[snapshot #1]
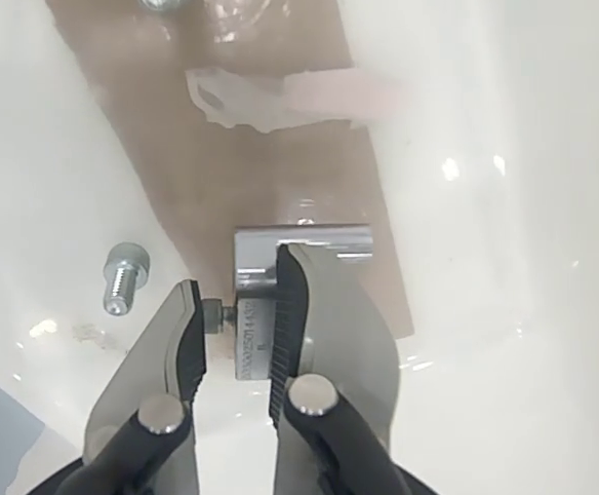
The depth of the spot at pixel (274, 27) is 11.3 cm.
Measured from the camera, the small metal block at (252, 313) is 12.8 cm away.
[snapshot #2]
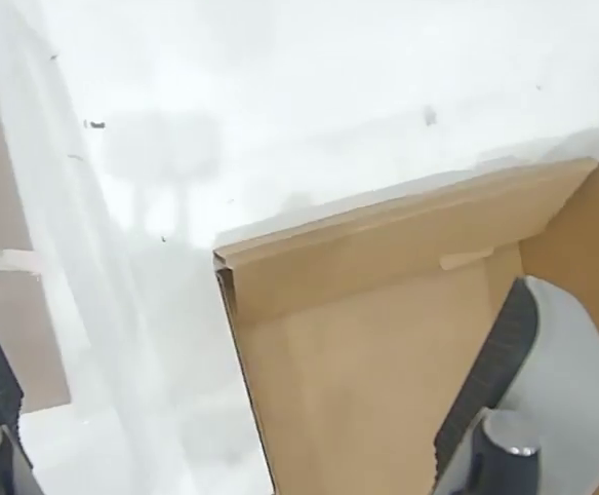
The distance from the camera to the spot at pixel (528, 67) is 35.1 cm.
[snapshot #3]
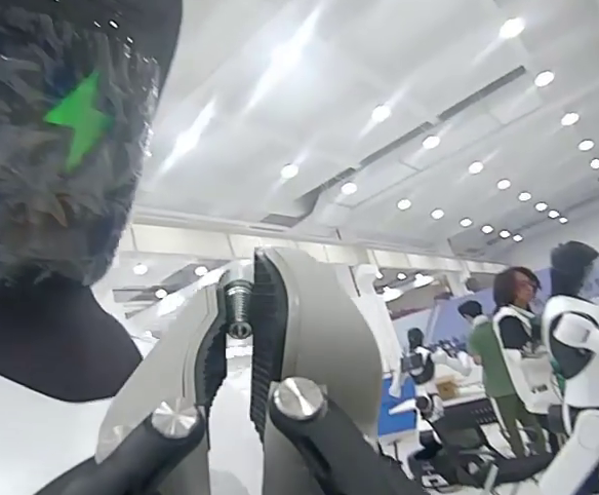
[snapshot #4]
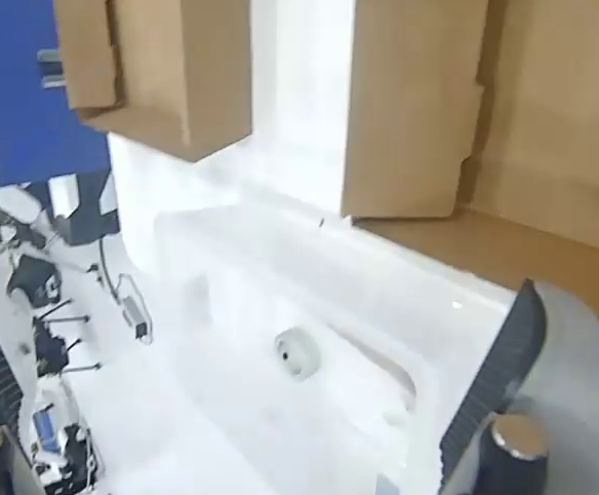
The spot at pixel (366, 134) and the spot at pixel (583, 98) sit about 9.9 cm from each other.
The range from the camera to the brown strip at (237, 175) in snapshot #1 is 13.2 cm.
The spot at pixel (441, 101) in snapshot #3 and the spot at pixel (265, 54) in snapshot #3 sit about 244.6 cm from each other.
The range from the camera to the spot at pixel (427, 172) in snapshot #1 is 14.3 cm.
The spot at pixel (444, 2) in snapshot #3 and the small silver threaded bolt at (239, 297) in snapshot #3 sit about 576.6 cm from each other.
